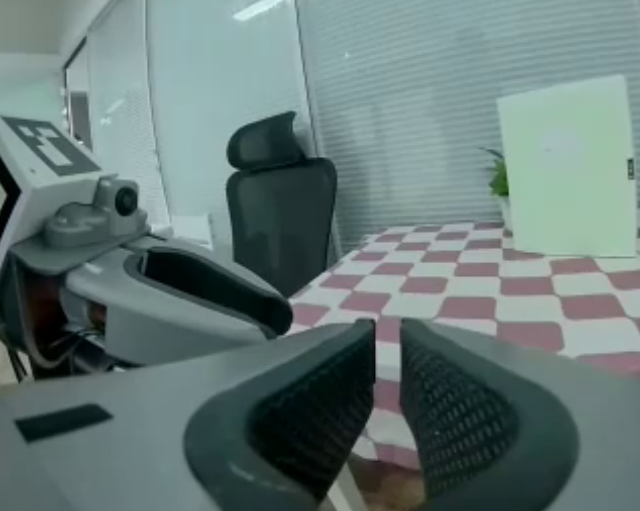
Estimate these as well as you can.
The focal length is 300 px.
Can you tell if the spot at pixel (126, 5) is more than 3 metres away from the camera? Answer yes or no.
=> No.
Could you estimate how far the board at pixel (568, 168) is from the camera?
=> Its depth is about 0.415 metres.
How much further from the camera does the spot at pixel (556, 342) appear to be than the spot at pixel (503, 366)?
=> Around 0.241 metres deeper.
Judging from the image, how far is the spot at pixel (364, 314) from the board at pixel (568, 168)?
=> Best guess: 0.445 metres.
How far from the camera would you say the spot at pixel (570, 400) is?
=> 0.049 metres or so.
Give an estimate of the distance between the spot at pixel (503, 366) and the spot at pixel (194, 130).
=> Around 1.603 metres, point to point.
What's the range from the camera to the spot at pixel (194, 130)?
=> 1.391 metres.
